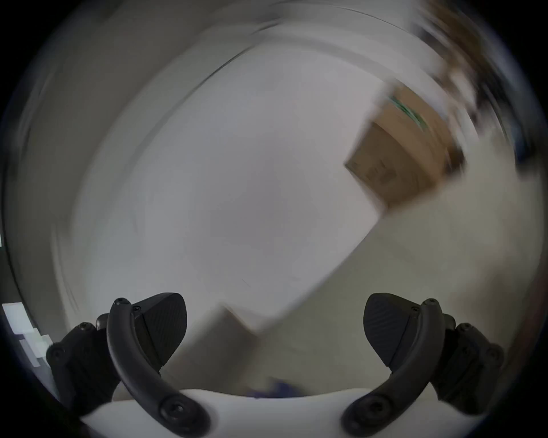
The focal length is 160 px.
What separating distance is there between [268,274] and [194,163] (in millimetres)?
1198

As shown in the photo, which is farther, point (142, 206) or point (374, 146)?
point (142, 206)

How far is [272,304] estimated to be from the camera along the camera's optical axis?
1.200 meters

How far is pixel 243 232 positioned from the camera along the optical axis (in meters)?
1.261

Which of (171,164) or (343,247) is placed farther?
(171,164)

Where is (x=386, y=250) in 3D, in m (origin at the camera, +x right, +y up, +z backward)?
(0.559, -0.152, -0.676)

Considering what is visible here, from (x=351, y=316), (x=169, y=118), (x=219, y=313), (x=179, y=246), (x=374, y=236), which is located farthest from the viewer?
(x=169, y=118)

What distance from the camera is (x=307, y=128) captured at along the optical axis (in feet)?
4.161

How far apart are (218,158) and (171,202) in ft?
2.056

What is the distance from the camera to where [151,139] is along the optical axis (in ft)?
4.847

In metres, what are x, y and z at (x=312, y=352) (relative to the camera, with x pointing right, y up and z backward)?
(0.139, -0.481, -0.446)

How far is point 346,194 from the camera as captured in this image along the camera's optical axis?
119.7 cm

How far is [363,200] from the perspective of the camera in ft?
3.865

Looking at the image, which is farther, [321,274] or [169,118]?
[169,118]

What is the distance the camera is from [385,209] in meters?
1.120

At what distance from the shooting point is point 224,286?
1247mm

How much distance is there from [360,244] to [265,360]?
919mm

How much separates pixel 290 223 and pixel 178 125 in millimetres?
1669

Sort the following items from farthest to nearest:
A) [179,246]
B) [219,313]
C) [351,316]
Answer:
1. [179,246]
2. [219,313]
3. [351,316]

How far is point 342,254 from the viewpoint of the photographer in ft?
3.803

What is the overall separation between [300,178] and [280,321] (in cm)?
104.1

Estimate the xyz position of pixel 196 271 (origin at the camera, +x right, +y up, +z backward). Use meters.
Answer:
(-0.688, -0.455, -1.281)

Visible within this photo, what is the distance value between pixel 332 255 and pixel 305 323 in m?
0.624
